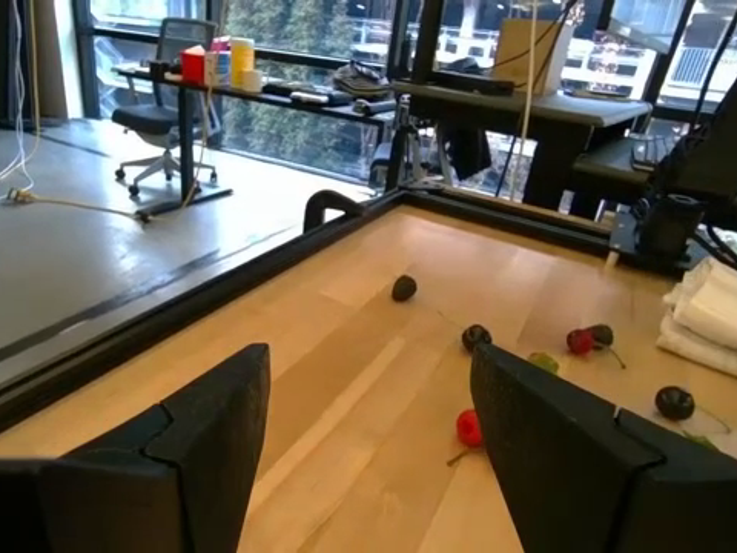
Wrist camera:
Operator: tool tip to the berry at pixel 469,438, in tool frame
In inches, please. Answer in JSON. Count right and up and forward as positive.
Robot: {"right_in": 3, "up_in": -6, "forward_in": 7}
